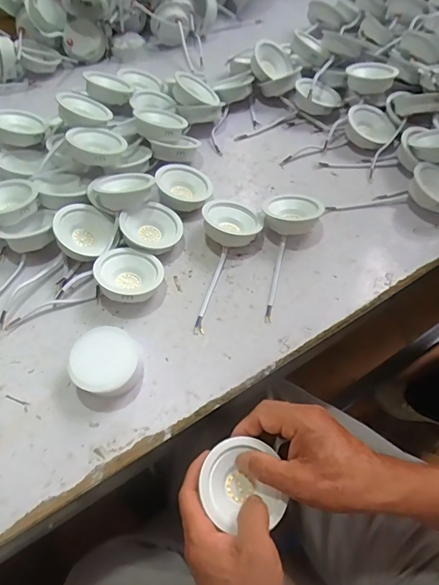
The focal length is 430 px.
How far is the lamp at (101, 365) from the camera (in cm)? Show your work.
Edge pixels: (67, 366), (143, 366)
Real size ≈ 7.2 cm
Apparent size = 143 - 67 = 76 px
Distance from the camera = focal length * real size / apparent size = 430 * 7.2 / 76 = 40.7 cm
